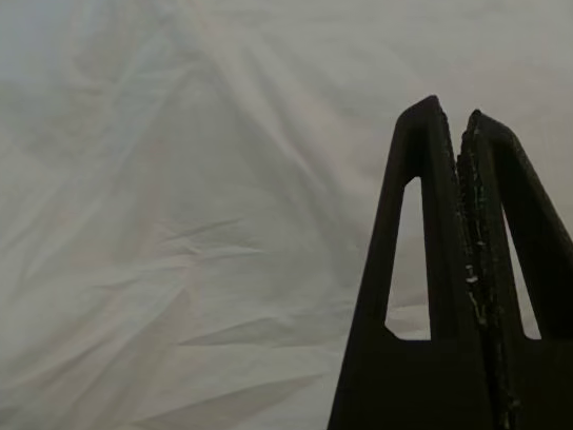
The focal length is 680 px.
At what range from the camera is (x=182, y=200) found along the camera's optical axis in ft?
1.34

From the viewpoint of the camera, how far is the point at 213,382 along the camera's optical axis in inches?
14.60

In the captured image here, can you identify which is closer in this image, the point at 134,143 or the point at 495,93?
the point at 495,93

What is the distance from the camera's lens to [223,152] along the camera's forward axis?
0.40 m

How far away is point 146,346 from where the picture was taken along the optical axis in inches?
15.03

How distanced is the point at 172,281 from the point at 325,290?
0.09 meters

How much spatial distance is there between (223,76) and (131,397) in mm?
176

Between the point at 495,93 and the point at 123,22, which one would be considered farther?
the point at 123,22

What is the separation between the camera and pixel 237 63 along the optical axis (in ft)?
1.26

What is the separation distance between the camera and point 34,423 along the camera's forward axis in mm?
376

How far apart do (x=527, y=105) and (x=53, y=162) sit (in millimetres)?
282

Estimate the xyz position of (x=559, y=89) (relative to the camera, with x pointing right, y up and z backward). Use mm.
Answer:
(142, 65, -333)

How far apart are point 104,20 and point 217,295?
172 mm

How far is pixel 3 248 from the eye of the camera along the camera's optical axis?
0.42 metres

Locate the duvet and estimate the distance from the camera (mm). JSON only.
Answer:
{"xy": [155, 148], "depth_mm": 417}

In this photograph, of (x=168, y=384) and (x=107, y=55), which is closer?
(x=168, y=384)

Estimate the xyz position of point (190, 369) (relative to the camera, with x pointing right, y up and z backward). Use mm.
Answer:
(-48, -80, -375)

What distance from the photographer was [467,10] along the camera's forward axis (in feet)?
1.16
